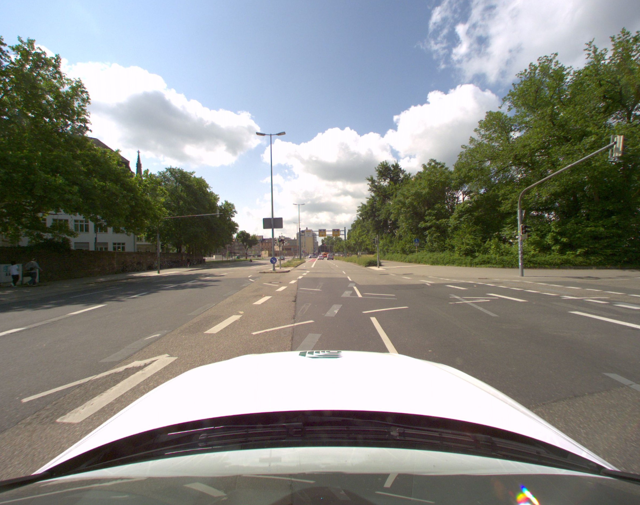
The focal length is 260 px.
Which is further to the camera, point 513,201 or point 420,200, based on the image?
point 420,200

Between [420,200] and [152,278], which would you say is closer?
[152,278]

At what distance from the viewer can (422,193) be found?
29.7 meters

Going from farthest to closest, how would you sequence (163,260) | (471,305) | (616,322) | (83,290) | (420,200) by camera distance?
(163,260) > (420,200) > (83,290) > (471,305) > (616,322)

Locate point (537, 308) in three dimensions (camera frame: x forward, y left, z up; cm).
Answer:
(673, -555, -141)

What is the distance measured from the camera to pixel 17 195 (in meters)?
13.4

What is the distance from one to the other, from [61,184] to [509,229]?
33730mm

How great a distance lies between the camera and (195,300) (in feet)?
29.2

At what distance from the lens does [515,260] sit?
68.6 feet

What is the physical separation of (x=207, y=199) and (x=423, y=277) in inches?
1759

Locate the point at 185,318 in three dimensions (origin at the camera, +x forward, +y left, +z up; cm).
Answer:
(628, 327, -158)

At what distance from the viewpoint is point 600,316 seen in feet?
19.1

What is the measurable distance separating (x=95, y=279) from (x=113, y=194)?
7.32 m

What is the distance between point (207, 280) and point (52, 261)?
41.8 ft

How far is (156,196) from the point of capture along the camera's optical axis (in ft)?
74.2

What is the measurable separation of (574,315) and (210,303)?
942 centimetres

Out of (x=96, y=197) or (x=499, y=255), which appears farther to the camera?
(x=499, y=255)

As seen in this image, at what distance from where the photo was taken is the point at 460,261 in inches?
939

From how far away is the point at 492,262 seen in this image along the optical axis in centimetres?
2187

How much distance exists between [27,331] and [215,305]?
12.9 ft

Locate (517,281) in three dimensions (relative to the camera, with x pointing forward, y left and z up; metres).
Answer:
(12.64, -9.46, -1.38)

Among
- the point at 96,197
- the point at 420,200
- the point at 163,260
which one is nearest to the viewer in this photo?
the point at 96,197

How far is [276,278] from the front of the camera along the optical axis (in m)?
16.5
